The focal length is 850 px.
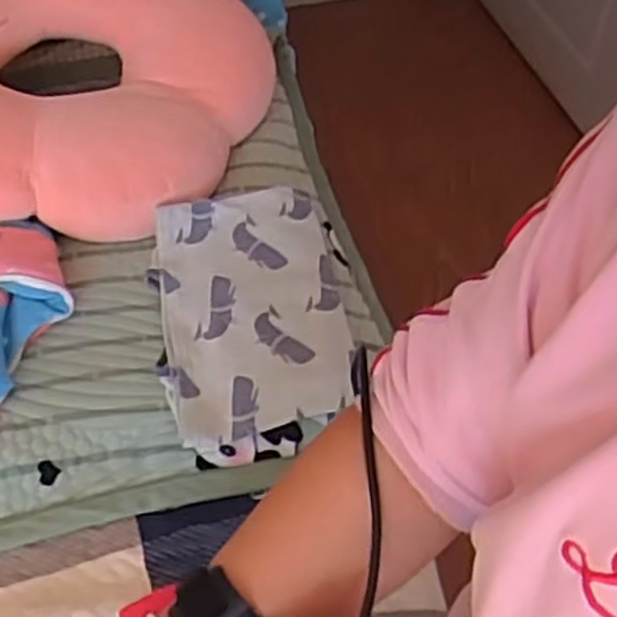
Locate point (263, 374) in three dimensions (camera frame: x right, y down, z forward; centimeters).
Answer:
(-4.7, 6.8, 88.9)

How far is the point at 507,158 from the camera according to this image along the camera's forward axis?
2016mm

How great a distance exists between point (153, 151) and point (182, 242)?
125 millimetres

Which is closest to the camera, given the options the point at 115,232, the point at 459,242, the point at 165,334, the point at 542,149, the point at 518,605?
the point at 518,605

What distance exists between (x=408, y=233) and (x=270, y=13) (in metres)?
0.698

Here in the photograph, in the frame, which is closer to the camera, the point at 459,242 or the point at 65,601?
the point at 65,601

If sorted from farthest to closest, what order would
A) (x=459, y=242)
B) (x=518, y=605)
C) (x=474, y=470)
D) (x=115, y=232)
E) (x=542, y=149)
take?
(x=542, y=149)
(x=459, y=242)
(x=115, y=232)
(x=474, y=470)
(x=518, y=605)

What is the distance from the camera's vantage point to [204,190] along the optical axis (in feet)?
3.560

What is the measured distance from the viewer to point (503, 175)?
197.1cm

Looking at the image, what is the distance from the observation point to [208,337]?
944 millimetres

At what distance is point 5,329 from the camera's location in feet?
3.126

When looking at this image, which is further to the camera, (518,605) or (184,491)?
(184,491)

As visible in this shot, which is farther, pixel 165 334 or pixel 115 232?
pixel 115 232

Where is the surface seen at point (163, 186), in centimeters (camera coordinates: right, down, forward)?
(-17.9, -15.2, 104.6)

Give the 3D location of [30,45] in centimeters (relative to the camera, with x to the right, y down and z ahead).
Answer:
(-38.2, -36.2, 114.9)

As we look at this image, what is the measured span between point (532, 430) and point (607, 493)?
0.195 feet

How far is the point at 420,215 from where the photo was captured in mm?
1872

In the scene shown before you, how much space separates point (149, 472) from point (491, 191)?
126.8 centimetres

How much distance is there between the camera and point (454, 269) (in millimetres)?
1846

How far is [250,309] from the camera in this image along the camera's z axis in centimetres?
95.9

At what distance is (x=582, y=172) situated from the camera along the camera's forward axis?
32.3cm

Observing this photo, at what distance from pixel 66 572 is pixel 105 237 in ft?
1.361

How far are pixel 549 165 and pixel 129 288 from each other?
50.27 inches
